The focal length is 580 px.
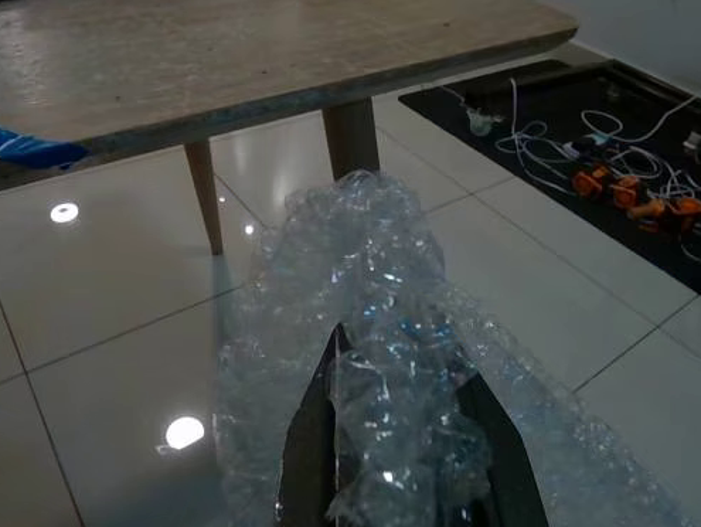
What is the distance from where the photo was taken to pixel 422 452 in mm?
73

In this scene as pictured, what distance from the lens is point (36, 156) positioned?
0.24 m

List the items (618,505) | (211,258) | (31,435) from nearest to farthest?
(618,505), (31,435), (211,258)

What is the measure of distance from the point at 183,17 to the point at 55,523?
0.71 metres

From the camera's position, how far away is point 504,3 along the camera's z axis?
0.45 metres

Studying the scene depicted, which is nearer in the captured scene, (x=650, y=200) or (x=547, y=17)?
(x=547, y=17)

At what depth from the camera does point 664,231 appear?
144.2cm

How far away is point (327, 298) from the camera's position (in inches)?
4.73

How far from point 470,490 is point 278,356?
65mm

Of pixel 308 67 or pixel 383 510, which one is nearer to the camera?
pixel 383 510

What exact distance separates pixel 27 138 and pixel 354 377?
0.736 feet

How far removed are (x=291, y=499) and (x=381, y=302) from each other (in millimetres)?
36

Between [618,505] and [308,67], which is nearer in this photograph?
[618,505]

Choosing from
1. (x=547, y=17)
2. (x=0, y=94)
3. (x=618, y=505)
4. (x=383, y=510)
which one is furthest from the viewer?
(x=547, y=17)

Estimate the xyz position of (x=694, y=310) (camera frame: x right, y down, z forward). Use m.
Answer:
(0.729, 0.100, 1.238)

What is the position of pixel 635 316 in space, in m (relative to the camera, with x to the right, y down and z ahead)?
(0.585, 0.108, 1.200)

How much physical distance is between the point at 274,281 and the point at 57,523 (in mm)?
813

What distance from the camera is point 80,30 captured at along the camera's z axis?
34.2 centimetres

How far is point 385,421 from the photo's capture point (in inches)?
3.00

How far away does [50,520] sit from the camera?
2.555 feet

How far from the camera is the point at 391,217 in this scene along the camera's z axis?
126mm

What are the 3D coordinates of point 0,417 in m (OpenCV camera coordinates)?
(-0.528, 0.231, 0.871)
